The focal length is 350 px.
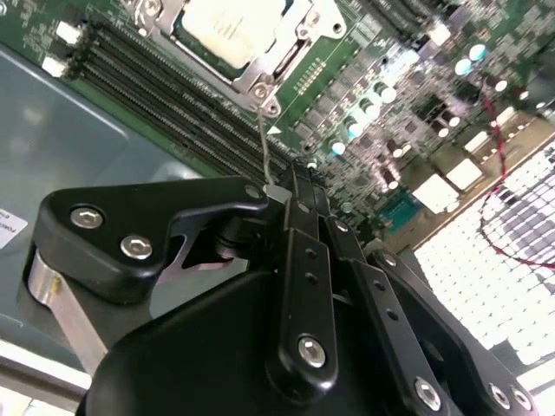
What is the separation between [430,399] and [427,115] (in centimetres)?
17.0

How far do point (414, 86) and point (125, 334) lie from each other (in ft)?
0.636

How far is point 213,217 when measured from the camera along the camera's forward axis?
9.9cm

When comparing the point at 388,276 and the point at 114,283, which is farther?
the point at 388,276

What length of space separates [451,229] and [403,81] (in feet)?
0.293

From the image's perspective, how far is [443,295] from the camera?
0.579 feet

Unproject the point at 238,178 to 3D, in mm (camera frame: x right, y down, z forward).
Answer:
(-13, -9, 116)

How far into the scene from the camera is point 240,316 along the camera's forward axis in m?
0.072

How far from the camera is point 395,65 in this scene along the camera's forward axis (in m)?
0.191

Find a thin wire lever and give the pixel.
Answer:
[264,147]

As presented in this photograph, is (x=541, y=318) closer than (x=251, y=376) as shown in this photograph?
No

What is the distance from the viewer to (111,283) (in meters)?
0.067

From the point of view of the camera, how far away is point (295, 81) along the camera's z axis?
0.196 metres

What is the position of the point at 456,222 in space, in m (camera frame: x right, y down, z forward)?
(0.104, 0.009, 0.197)

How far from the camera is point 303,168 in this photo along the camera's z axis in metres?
0.159

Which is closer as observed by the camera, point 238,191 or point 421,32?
point 238,191

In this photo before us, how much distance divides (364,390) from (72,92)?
0.700 feet

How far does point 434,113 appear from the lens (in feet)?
0.641
